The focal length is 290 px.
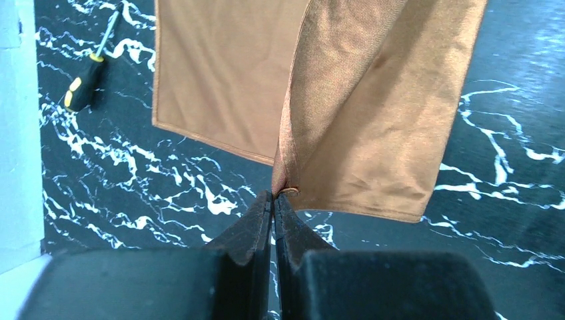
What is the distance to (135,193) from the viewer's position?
38.1cm

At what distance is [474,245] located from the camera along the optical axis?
0.729ft

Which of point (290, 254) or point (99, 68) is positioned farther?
point (99, 68)

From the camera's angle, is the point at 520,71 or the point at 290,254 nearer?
the point at 290,254

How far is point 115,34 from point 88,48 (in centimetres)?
5.4

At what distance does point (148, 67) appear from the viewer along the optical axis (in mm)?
325

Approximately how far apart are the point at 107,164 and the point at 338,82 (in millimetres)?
354

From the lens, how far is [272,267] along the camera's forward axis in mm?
117

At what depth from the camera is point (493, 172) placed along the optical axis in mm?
207

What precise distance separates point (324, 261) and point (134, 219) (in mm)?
418

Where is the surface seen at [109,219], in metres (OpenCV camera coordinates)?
(-0.246, 0.082, 0.419)

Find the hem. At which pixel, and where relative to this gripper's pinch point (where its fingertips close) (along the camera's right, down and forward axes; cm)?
(285, 174), offset (0.7, -1.2, 0.5)

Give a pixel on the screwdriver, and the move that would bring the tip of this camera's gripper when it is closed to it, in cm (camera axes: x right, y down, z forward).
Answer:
(90,70), offset (-22.6, -13.1, 19.9)

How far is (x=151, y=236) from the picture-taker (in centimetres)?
38.6

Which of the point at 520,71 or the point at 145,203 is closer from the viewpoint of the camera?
the point at 520,71

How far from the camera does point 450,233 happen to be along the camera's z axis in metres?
0.228

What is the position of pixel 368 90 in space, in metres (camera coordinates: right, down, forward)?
(0.065, -0.051, 0.203)

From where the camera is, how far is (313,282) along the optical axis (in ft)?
0.105
